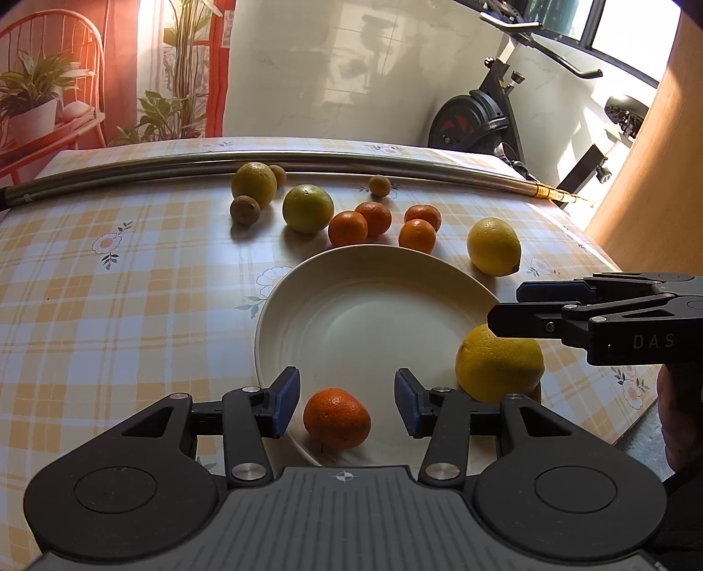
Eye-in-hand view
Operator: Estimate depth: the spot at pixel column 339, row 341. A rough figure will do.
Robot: 22 centimetres
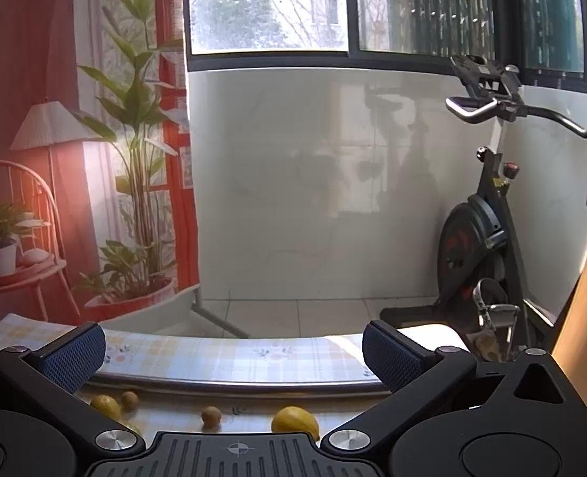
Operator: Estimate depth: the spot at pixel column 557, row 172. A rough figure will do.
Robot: 112 centimetres
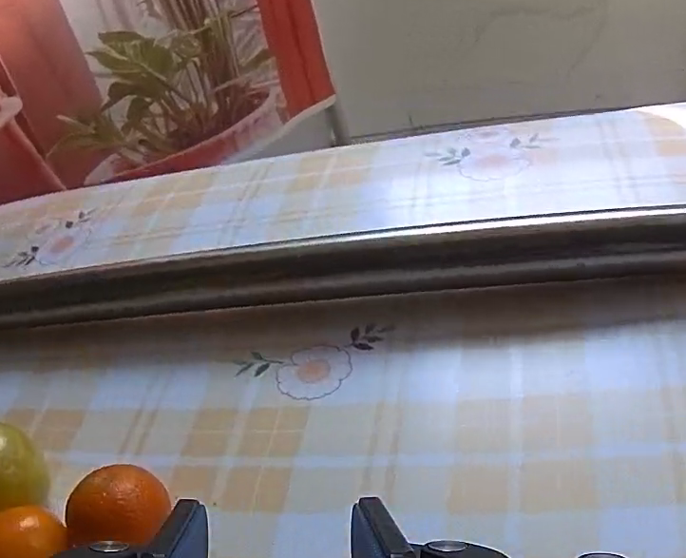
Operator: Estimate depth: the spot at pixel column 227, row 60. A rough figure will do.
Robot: 107 centimetres
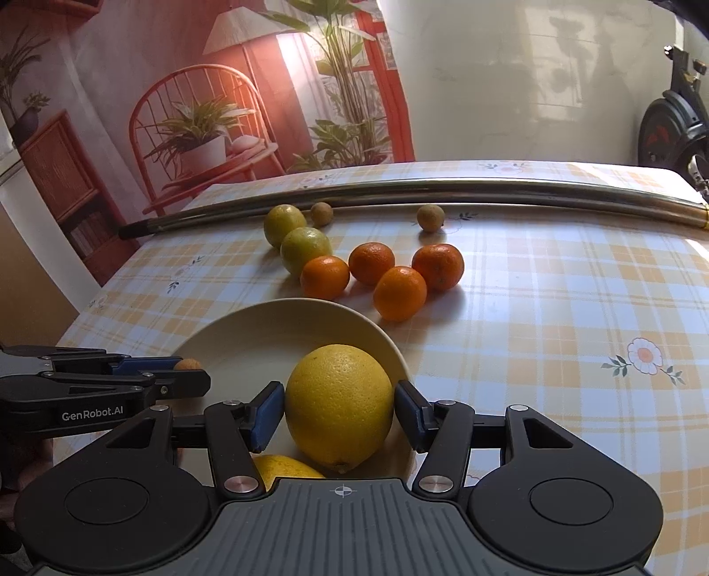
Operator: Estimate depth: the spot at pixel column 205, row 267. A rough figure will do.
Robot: 38 centimetres
